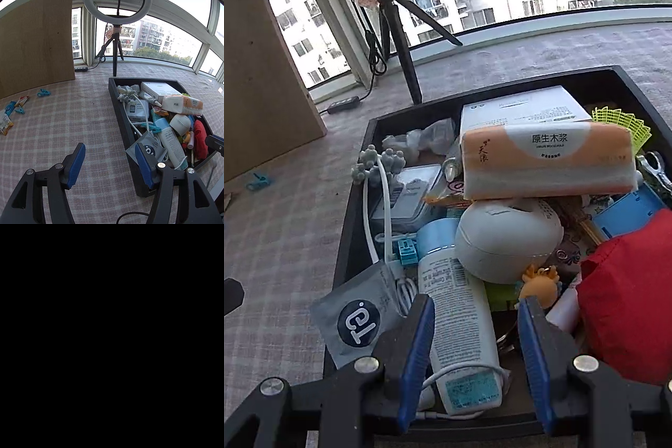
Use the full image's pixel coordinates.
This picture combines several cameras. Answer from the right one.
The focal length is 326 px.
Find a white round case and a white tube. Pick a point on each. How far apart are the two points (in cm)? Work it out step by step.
White round case: at (509, 240), depth ≈ 19.3 cm
White tube: at (461, 326), depth ≈ 19.8 cm
Difference in the image plane ≈ 6.2 cm
Depth difference = 19.8 - 19.3 = 0.5 cm
Distance = √(difference in the image plane² + depth difference²) = √(6.2² + 0.5²) = 6.2 cm
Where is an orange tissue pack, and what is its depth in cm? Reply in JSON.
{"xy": [548, 164], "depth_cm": 19.1}
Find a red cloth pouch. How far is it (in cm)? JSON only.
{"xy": [643, 295], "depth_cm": 17.2}
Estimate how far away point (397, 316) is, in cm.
21.5
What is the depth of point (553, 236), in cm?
20.5
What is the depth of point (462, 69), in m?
0.495
